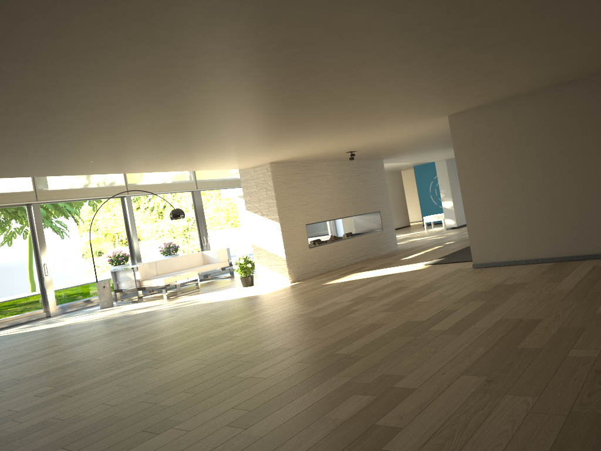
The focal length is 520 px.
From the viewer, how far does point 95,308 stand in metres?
9.59

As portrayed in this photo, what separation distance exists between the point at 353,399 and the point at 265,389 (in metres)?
0.64

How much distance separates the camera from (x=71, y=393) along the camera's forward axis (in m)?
3.81

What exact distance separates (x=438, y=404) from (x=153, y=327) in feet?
14.7

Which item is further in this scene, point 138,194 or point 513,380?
point 138,194

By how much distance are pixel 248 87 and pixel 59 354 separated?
12.1 ft

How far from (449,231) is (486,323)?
1067 centimetres

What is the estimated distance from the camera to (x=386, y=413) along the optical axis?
8.06 feet

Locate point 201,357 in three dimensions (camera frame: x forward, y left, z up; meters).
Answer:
(4.22, 0.80, -1.13)

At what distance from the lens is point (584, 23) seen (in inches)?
139

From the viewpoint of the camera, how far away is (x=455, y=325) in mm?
3864

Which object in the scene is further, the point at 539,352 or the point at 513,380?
the point at 539,352

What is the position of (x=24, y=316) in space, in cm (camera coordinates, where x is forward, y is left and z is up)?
(913, 484, -171)

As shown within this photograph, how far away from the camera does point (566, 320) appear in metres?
3.49

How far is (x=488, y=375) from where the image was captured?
272cm

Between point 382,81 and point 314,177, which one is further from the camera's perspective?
point 314,177

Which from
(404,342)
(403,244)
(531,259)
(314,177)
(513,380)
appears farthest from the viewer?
(403,244)

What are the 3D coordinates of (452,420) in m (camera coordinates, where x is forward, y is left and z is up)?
(2.25, -0.66, -0.87)

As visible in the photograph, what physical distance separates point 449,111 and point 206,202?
7522 millimetres

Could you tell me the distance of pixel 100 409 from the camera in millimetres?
3299

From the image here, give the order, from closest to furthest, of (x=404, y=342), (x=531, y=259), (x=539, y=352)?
(x=539, y=352), (x=404, y=342), (x=531, y=259)

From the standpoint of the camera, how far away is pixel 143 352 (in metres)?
4.83

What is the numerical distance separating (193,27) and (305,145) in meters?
4.60
